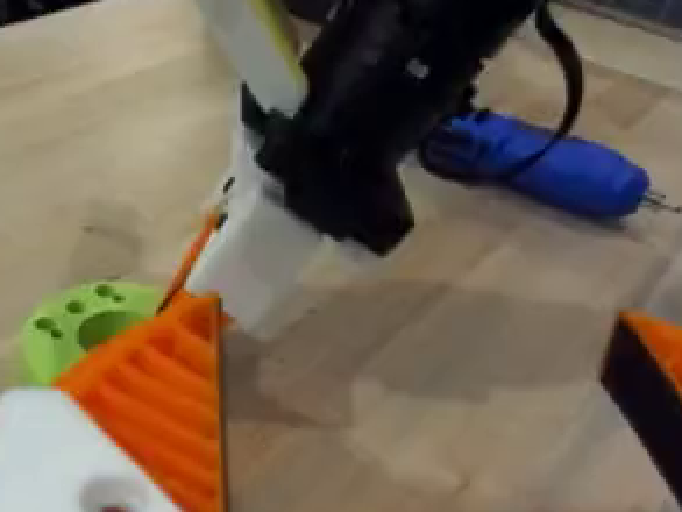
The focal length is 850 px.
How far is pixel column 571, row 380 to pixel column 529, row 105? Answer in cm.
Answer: 35.5 centimeters
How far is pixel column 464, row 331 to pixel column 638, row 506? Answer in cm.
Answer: 12.6 centimeters
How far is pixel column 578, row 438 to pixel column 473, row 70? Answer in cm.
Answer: 19.9 centimeters
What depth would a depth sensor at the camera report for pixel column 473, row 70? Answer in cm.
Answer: 32.3 centimeters
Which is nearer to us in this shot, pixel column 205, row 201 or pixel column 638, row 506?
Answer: pixel column 638, row 506
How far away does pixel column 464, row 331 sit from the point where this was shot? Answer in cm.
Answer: 48.0 centimeters
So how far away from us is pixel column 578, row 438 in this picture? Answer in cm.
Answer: 42.8 centimeters
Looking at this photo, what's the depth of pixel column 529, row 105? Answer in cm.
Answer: 75.8 centimeters
